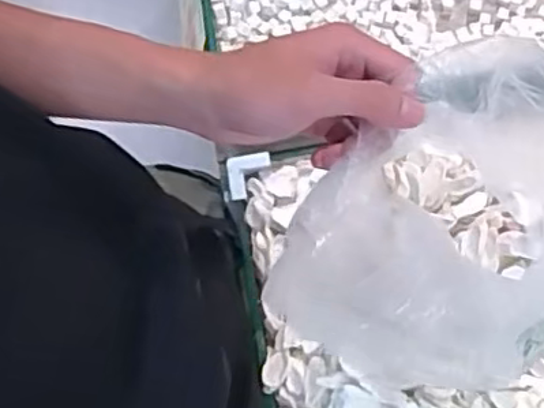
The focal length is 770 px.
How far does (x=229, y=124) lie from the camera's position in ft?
1.378

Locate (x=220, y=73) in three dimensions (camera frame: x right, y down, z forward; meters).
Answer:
(-0.026, -0.068, 0.405)

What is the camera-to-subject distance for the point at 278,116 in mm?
398

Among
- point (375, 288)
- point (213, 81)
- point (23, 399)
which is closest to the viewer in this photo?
point (23, 399)

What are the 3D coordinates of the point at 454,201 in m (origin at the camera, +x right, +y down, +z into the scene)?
(0.155, -0.002, 0.645)

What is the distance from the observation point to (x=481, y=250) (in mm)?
621

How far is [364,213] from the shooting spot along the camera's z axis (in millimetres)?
619

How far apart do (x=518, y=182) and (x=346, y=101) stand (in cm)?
32.8

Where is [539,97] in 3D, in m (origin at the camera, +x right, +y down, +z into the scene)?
(0.244, -0.097, 0.684)

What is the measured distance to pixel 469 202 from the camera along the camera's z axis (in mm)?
641

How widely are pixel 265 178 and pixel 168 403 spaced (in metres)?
0.317

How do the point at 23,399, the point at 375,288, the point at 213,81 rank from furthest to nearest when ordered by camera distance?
1. the point at 375,288
2. the point at 213,81
3. the point at 23,399

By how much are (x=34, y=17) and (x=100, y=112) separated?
0.201 feet

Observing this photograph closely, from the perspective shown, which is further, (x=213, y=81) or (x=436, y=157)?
(x=436, y=157)

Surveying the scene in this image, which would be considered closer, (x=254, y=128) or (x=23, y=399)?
(x=23, y=399)

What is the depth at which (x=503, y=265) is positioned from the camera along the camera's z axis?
0.614 metres

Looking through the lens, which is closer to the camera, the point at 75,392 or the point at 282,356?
the point at 75,392

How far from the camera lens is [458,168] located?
2.137ft

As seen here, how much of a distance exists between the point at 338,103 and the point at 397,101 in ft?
0.101

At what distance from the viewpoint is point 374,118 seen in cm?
39.6

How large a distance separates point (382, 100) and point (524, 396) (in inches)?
14.92

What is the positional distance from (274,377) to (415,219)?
18.9 cm

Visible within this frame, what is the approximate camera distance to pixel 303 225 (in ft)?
1.398
